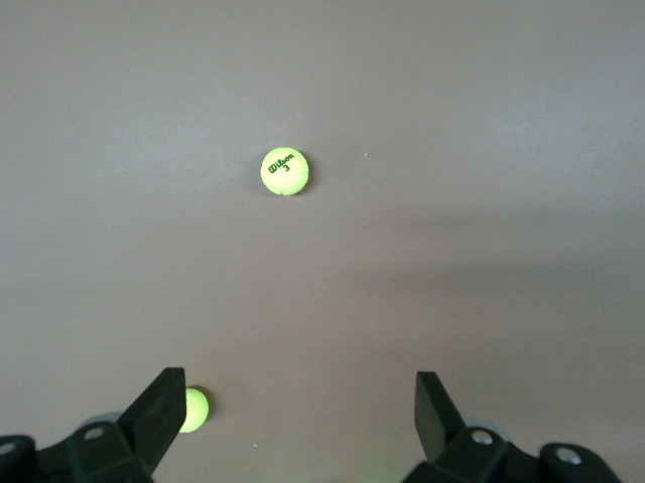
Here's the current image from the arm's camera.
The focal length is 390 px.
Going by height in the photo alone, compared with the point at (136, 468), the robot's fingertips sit higher.
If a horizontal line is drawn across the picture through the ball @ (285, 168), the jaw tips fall below it.
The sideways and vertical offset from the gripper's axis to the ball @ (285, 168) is 45 millimeters left and 135 millimeters up.
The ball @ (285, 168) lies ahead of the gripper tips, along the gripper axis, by 386 millimeters.
